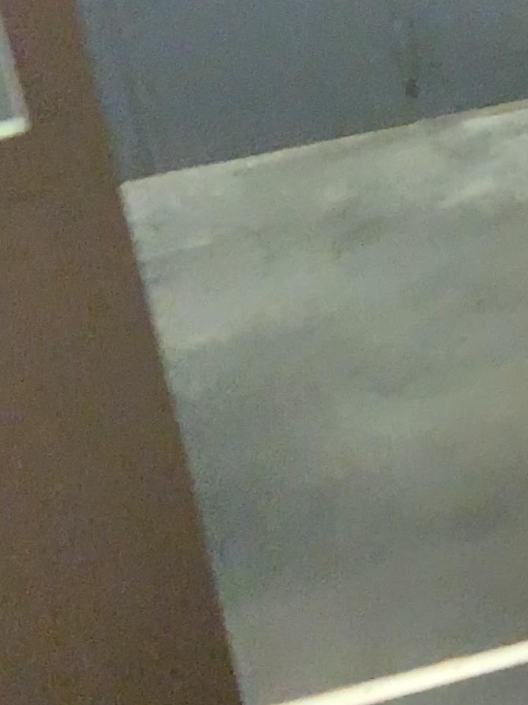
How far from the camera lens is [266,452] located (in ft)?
8.73

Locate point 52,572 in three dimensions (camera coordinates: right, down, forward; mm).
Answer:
(-299, 308, 1885)

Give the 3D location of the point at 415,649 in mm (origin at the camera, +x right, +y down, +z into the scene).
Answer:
(250, 482, 2128)

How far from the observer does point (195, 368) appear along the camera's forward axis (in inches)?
117

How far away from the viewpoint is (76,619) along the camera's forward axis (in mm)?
1935

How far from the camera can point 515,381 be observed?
271cm

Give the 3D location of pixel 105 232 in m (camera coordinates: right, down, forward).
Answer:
(-0.20, -0.15, 1.62)

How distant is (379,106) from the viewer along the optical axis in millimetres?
4070

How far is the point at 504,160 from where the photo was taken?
3.71 metres

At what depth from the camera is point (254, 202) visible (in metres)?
3.72

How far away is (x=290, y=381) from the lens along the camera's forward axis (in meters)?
2.87

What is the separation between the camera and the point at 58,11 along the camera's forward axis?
57.8 inches
